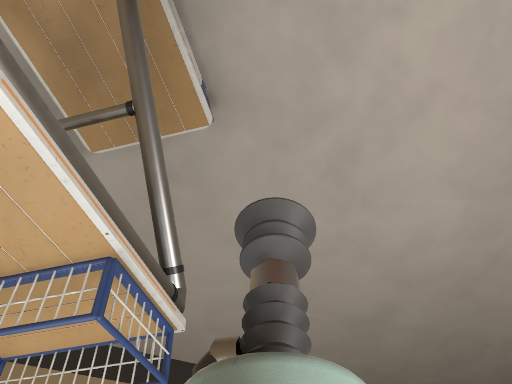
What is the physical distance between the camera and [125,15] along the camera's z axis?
3.242 ft

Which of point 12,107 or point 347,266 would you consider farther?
point 347,266

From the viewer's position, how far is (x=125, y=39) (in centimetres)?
98.6

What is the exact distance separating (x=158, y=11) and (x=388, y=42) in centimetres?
80.6

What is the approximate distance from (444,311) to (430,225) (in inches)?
38.30

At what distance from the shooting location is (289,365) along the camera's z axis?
2.59 inches

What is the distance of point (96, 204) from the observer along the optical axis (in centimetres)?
63.9

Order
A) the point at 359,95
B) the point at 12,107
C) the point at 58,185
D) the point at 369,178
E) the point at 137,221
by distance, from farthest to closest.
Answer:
the point at 137,221, the point at 369,178, the point at 359,95, the point at 58,185, the point at 12,107

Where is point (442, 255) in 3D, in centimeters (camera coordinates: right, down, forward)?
(108.0, 36.8, 235.4)

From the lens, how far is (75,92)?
4.597 feet

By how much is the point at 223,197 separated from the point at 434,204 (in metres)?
1.064

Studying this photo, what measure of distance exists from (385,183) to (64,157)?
1.629 metres

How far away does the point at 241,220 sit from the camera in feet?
0.395

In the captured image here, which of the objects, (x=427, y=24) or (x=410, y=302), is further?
(x=410, y=302)

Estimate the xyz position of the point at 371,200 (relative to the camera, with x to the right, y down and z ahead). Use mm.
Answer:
(574, 42, 2020)

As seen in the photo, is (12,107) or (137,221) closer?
(12,107)

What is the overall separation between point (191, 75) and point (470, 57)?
1031 millimetres

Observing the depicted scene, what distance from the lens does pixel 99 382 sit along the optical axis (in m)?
3.335

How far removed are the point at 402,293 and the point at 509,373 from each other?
6.116 ft

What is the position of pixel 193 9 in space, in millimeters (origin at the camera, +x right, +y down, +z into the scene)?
(-209, -611, 1361)

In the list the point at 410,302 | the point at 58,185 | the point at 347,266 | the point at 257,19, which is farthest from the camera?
the point at 410,302

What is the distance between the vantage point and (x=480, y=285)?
258.7cm

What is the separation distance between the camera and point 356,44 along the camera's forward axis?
1.464 meters
